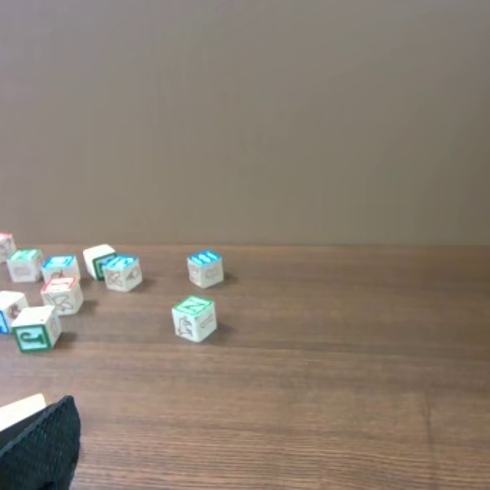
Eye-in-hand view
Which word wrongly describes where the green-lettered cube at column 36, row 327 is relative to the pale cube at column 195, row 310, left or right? Right.
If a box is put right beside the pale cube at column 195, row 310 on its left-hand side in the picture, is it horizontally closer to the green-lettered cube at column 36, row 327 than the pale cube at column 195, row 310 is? Yes.
